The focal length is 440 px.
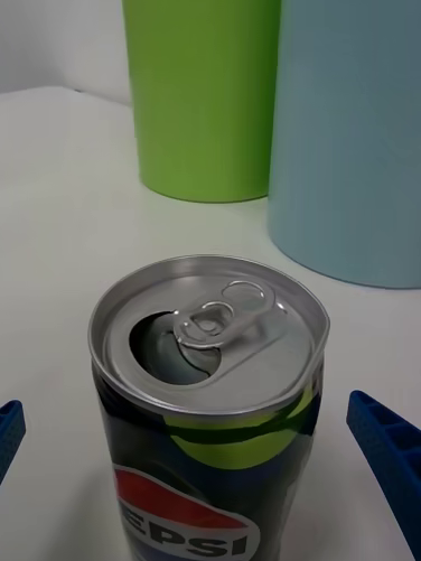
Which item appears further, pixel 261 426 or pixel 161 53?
pixel 161 53

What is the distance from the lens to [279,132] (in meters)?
0.285

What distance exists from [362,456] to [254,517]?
10.4 centimetres

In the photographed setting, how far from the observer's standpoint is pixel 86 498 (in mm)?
167

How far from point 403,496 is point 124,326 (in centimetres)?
7.6

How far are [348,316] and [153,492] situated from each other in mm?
192

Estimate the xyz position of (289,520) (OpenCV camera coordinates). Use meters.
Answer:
(0.029, 0.089, 0.163)

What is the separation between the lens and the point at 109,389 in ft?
0.276

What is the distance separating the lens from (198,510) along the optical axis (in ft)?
0.307

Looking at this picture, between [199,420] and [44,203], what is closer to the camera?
[199,420]

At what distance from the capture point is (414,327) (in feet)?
0.828

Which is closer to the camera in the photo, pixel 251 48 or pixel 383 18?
pixel 383 18

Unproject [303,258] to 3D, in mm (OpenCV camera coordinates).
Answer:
(62, -15, 300)

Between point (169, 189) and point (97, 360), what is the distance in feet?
1.039

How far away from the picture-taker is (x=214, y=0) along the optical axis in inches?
11.53

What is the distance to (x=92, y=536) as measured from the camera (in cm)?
15.5

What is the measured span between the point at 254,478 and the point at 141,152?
13.85 inches

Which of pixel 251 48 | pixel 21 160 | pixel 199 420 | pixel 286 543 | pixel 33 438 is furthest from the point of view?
pixel 21 160

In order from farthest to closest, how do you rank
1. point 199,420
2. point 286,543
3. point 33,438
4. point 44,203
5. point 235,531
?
point 44,203
point 33,438
point 286,543
point 235,531
point 199,420

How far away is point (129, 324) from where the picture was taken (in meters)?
0.099

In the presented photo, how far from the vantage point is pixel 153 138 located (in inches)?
14.53

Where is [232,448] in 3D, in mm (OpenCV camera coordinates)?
(4, 31, 81)

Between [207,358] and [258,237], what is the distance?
0.821 ft
